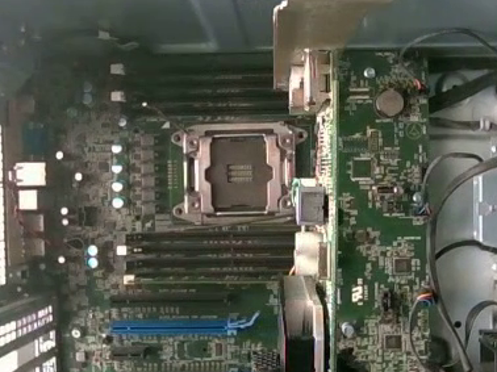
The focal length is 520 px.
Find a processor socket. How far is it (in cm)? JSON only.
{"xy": [238, 164], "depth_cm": 39.2}
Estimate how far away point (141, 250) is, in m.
0.391
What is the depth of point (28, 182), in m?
0.368
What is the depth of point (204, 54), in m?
0.390
